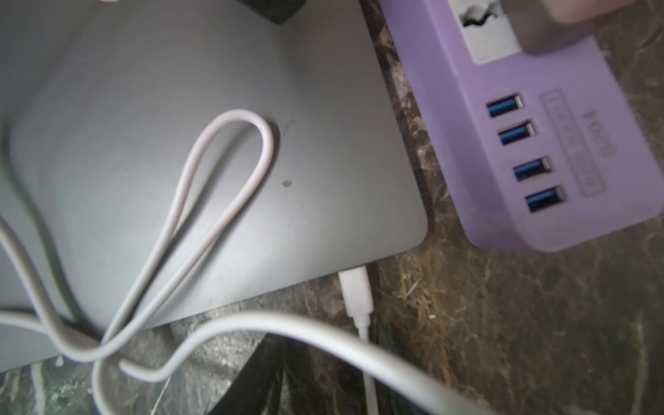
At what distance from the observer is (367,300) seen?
9.2 cm

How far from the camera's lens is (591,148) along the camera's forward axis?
74mm

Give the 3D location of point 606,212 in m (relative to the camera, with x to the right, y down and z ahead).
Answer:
(0.085, 0.002, 0.072)

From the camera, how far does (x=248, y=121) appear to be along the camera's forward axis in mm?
98

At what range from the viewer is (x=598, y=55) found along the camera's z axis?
78 millimetres

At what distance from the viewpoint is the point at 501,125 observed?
3.01 inches

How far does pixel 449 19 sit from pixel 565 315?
119mm

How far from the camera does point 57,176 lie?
0.325 feet

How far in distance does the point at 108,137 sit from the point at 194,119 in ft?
0.127

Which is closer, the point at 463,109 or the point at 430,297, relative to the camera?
the point at 463,109

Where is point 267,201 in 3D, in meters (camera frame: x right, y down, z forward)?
(-0.026, -0.002, 0.094)

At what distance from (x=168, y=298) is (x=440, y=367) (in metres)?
0.114

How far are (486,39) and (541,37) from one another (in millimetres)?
15

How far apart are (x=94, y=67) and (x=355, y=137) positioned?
0.121 meters

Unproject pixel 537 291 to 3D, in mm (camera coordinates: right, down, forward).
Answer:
(88, 34, 99)

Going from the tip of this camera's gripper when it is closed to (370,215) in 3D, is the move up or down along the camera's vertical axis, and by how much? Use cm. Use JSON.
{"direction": "up", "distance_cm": 4.7}

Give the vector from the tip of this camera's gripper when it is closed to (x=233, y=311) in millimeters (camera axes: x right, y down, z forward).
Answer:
(-43, -8, 7)

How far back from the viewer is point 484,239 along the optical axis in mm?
91

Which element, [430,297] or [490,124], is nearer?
[490,124]

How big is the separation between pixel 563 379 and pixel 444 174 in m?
0.091

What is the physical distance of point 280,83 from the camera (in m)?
0.099

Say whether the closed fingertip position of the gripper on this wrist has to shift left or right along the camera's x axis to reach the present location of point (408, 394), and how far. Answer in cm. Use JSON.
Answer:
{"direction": "right", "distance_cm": 2.0}

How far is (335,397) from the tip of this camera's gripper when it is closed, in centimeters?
2.4

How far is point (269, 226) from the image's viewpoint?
9.3 cm

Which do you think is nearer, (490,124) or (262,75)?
(490,124)
